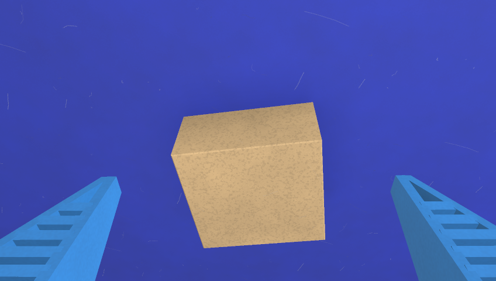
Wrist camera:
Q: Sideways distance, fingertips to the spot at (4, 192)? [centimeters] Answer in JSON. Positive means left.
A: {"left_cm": 24.4}
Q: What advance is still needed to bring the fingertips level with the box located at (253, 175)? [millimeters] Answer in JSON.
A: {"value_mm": 110}
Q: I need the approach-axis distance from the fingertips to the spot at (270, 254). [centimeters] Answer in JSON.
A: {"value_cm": 15.9}
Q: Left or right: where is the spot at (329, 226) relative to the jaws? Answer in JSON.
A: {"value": "right"}
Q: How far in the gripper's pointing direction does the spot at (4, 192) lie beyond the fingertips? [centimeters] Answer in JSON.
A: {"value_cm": 16.6}
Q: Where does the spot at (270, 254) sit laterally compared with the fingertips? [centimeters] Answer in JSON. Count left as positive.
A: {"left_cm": -2.1}
